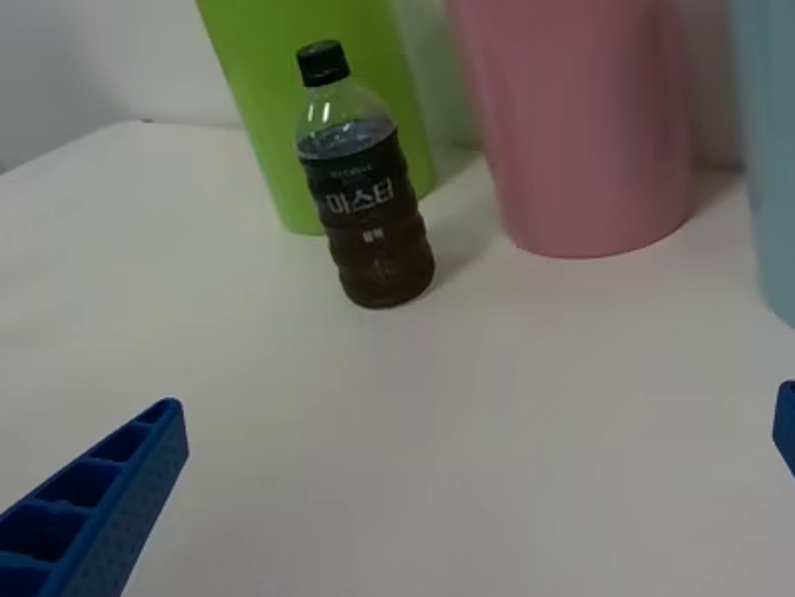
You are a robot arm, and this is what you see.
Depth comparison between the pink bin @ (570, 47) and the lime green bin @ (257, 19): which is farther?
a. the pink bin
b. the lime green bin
b

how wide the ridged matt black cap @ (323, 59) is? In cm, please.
2.8 cm

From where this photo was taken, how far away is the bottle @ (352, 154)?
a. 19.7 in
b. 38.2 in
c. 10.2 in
a

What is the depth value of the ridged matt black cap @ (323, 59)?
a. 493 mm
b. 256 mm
a

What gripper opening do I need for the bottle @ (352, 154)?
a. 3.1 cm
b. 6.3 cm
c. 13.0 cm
b

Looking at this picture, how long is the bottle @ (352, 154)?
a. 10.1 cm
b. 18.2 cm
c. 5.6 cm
b

